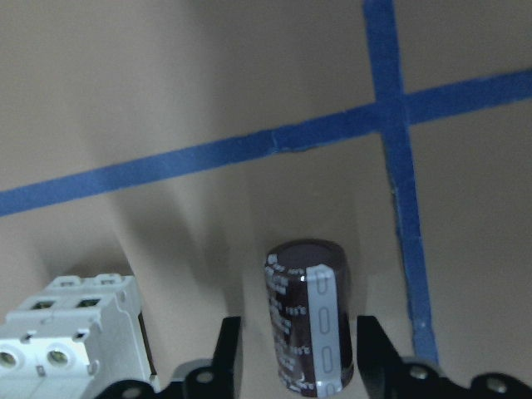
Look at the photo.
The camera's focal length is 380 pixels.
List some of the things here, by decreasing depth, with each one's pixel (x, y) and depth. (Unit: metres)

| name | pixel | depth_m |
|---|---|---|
| black cylindrical capacitor | [307, 280] | 0.128 |
| white circuit breaker | [76, 337] | 0.126 |

